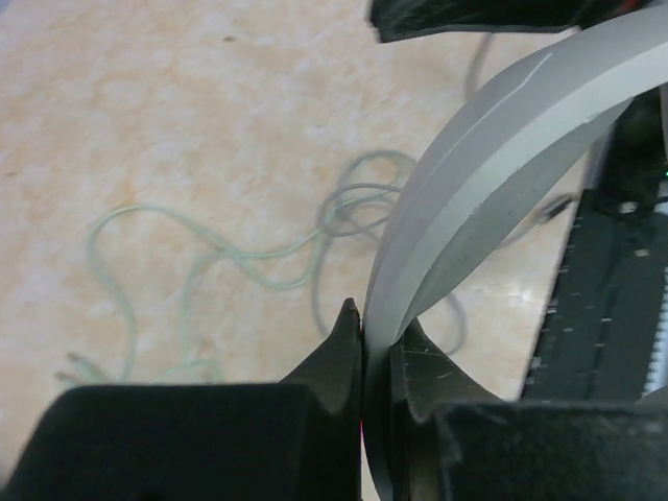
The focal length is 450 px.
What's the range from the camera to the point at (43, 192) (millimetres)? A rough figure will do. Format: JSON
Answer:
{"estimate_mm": 506}
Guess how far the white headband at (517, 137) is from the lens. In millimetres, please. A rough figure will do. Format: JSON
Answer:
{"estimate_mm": 84}
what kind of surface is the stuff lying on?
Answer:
A beige, mottled stone-like surface
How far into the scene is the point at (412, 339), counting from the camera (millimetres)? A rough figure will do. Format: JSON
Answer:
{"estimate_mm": 109}
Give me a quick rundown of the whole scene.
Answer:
A smooth, curved pale grey band sits close to the camera on the right, with dark gripper fingers along the bottom. Behind it, a light green cord and a grey cable lie loosely tangled on a mottled beige surface. There are also black objects along the right side and at the top, all a bit blurry.
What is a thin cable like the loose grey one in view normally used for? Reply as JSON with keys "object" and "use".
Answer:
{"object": "grey cable", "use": "connecting devices to carry power or data"}
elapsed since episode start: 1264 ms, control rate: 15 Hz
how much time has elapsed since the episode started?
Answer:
1264 ms
